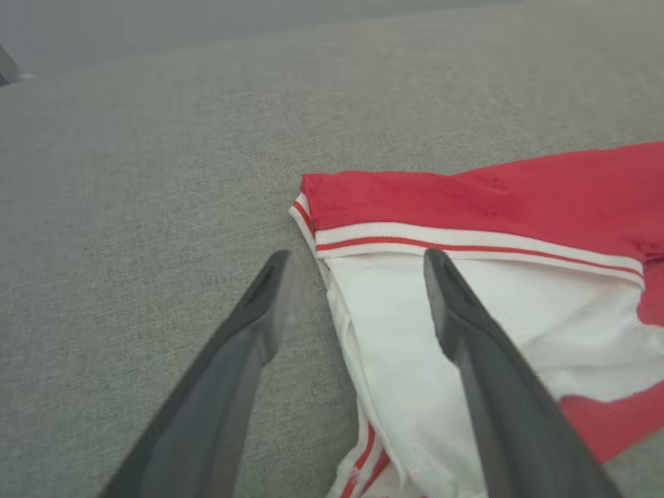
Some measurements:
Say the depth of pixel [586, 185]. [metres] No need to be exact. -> Pixel [586, 185] sits about 0.20 metres away.
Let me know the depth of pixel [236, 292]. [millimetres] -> I'd say 183 millimetres.
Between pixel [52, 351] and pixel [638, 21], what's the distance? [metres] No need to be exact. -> That's roughly 0.60 metres.
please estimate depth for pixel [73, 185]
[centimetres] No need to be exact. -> It's roughly 22 centimetres from the lens.
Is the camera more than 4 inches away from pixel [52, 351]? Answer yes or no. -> yes
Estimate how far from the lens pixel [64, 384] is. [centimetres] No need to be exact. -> 16 centimetres or so.
